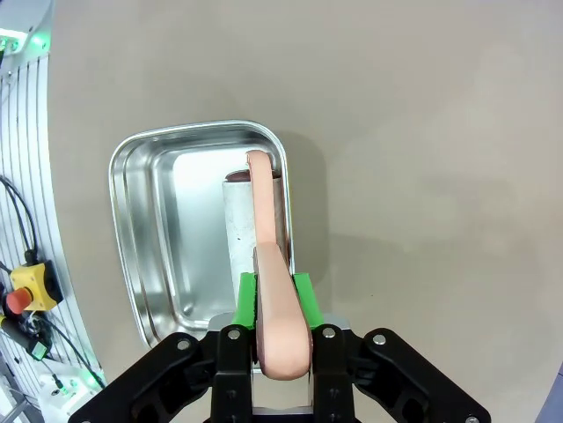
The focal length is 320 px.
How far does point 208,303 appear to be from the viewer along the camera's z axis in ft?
0.909

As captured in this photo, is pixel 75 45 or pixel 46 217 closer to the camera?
pixel 75 45

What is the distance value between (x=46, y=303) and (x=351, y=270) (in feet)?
1.633

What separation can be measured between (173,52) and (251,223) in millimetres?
163

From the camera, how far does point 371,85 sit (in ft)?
0.756

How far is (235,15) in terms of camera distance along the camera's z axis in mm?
226

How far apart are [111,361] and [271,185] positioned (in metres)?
0.299

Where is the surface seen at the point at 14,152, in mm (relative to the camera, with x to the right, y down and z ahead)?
(-489, -115, 420)

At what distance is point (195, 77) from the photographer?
0.784ft

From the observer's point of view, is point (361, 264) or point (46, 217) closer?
point (361, 264)

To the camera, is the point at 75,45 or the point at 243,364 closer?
the point at 243,364

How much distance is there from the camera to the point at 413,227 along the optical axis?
251mm

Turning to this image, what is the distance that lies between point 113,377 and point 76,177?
0.237 meters

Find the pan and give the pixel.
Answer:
[154,247]

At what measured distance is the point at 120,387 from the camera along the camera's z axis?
7.5cm

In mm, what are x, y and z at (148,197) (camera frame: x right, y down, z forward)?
(-113, -15, 249)

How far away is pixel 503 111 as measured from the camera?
0.732 ft

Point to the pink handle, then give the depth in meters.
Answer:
[268,238], 0.170 meters

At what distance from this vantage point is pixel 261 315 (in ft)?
0.362
